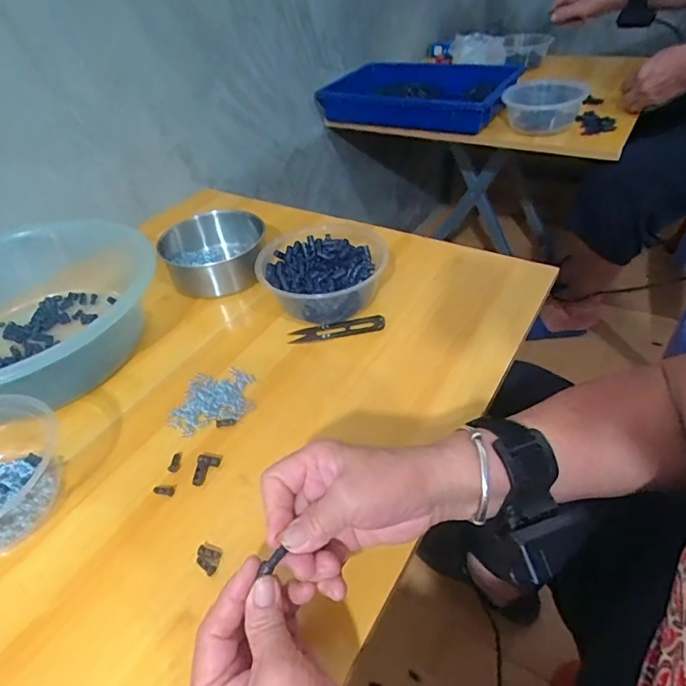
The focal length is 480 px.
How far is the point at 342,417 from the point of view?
0.42m

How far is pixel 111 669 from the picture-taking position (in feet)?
0.97

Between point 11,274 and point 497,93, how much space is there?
2.441 ft

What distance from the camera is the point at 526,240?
1242mm

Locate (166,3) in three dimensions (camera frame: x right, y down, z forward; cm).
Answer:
(-22.6, -43.4, 61.3)

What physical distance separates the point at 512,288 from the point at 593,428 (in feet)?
0.83

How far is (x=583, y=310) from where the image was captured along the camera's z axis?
1.02m

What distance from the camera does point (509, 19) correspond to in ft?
3.49

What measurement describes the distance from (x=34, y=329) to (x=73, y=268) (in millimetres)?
83

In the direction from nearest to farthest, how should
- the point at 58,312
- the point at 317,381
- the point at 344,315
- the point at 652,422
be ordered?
the point at 652,422 → the point at 317,381 → the point at 344,315 → the point at 58,312

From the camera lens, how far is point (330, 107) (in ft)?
2.83

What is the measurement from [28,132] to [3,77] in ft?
0.19

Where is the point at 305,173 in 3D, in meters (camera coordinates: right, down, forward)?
(-0.076, -0.343, 0.967)

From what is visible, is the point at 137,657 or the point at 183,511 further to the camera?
the point at 183,511

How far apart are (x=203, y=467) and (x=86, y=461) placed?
10.4cm

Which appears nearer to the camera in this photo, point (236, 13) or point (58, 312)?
point (58, 312)

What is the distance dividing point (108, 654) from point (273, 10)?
33.64 inches

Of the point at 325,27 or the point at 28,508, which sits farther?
the point at 325,27

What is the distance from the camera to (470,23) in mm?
1086

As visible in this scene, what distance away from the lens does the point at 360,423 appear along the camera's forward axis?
1.371ft

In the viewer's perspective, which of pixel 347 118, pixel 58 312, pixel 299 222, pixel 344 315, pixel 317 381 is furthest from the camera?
pixel 347 118

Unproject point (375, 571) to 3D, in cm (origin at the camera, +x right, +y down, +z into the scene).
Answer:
(2.2, 15.4, 32.3)

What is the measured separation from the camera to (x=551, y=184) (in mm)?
1090
